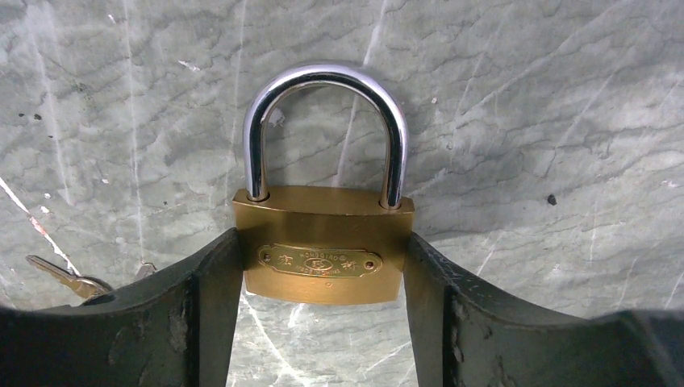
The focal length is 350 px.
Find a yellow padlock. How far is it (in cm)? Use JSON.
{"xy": [323, 235], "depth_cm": 12.9}
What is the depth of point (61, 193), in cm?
14.2
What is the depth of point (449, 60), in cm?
10.8
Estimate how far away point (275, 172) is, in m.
0.134
